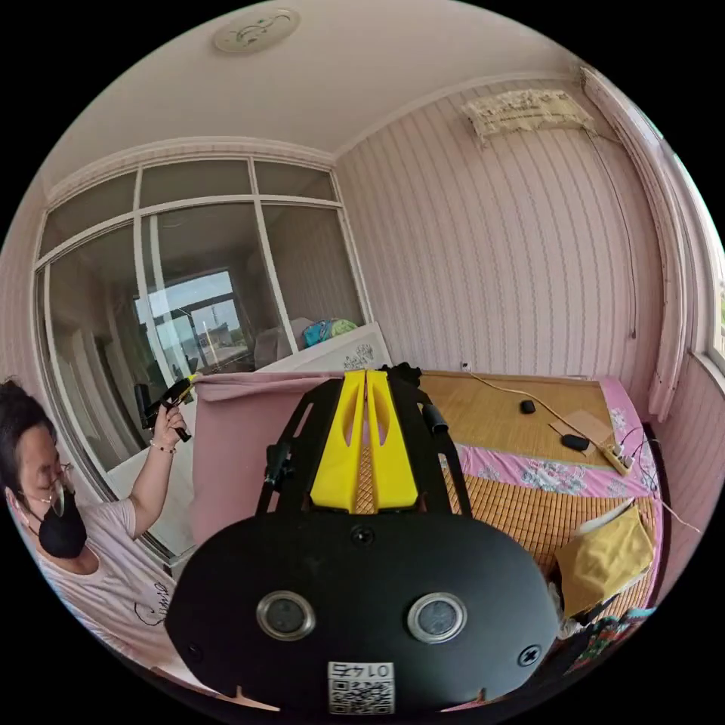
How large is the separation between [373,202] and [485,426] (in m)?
2.16

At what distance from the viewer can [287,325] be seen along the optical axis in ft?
5.38

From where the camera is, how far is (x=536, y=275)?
115.5cm

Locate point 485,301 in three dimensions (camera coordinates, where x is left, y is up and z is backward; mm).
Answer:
(-1009, 570, -1515)

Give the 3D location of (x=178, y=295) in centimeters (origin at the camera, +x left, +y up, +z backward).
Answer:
(132.1, 54.1, -111.5)

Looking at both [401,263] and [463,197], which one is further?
[401,263]

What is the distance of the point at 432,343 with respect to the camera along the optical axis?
6.595 ft

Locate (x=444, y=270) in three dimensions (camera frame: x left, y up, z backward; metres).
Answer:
(-0.705, 0.863, -1.622)

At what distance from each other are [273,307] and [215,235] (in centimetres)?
78.1

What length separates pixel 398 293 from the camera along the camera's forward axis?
2011 mm

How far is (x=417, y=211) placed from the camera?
150.6cm

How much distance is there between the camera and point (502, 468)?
2.652 ft

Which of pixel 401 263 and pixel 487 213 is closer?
pixel 487 213

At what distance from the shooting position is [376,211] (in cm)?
172.1

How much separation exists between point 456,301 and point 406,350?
767mm

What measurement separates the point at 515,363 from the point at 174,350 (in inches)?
104.03

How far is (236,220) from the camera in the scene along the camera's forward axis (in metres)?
1.25

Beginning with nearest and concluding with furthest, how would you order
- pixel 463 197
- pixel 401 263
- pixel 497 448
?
pixel 497 448 < pixel 463 197 < pixel 401 263

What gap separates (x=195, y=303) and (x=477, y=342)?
90.99 inches

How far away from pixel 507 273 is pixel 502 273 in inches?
1.48

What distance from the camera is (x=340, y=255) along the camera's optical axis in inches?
80.42

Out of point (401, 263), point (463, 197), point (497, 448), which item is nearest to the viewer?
point (497, 448)

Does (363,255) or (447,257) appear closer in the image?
(447,257)
